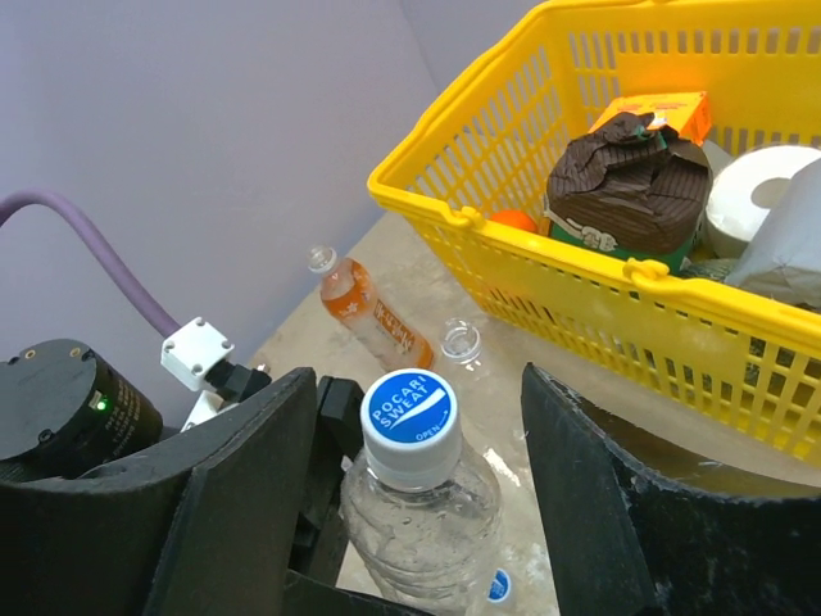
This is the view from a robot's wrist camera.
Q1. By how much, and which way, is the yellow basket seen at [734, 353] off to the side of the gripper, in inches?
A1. 8.2 inches right

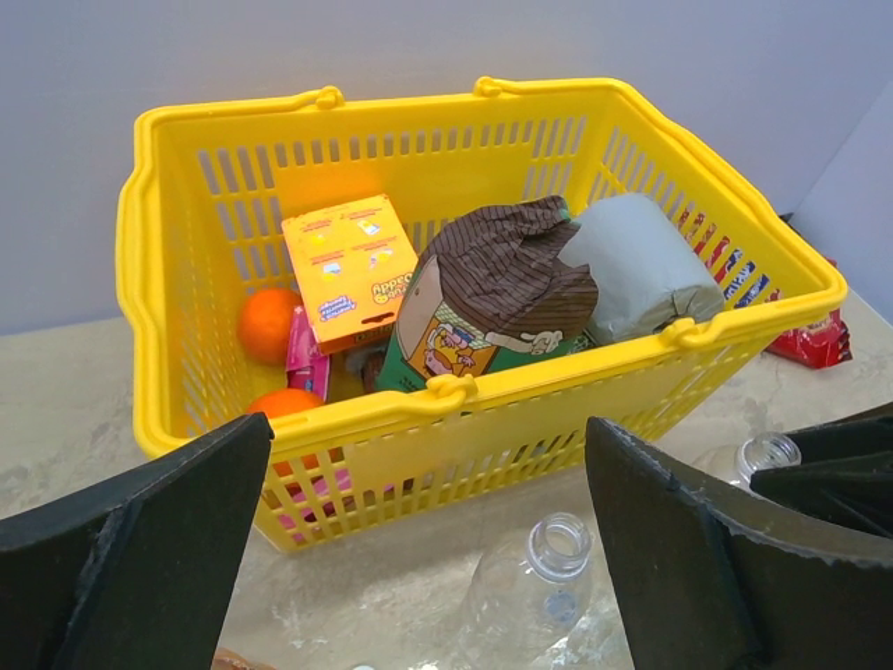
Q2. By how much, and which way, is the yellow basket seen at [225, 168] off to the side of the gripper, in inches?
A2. 7.3 inches left

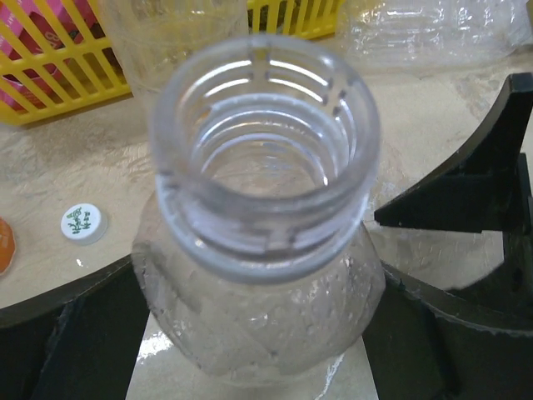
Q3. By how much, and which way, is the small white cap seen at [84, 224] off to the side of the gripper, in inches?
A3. 5.1 inches left

